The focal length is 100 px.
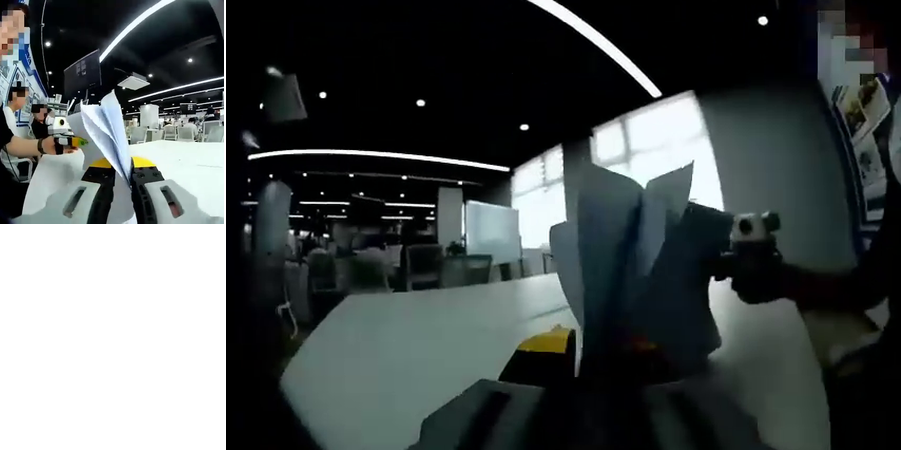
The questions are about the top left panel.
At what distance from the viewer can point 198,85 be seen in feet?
10.510

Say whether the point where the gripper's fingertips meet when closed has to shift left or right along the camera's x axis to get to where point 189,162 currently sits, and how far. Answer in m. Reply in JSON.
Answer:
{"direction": "right", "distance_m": 0.328}

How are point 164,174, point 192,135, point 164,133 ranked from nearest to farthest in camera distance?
point 164,174 < point 192,135 < point 164,133

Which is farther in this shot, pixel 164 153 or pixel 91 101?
pixel 91 101

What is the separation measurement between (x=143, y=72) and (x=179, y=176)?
3.570 m

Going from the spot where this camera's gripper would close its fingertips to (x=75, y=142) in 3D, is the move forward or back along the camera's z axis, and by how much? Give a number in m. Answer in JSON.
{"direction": "forward", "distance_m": 0.161}

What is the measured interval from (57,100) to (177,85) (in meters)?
5.774

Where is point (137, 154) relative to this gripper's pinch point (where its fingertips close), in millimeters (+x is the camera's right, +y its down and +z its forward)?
(127, 202, 414)

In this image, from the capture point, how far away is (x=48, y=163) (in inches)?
12.33

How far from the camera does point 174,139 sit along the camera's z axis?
2.855m

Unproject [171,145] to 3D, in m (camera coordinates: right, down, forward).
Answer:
(0.514, 0.297, 0.716)

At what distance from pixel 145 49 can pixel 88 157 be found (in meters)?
2.770

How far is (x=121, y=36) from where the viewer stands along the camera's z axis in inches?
58.40

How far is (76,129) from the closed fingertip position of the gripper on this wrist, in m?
0.218

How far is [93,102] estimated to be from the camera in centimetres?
579.1

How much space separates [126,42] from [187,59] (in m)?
1.792

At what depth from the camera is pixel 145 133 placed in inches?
93.93

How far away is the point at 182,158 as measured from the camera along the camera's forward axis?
372 mm

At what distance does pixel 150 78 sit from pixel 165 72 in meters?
0.693

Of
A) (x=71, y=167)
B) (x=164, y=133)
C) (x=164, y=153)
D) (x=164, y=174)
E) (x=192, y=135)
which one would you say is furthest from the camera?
(x=164, y=133)

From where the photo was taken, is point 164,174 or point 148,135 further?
point 148,135

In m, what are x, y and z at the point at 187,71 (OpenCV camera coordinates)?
(2.648, -1.495, 2.497)

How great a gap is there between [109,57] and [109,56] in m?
0.041

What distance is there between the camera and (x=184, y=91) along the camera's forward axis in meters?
4.178

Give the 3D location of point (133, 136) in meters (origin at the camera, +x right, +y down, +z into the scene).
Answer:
(0.594, 0.696, 2.677)

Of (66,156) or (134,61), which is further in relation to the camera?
(134,61)

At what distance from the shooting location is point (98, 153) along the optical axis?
0.269 metres
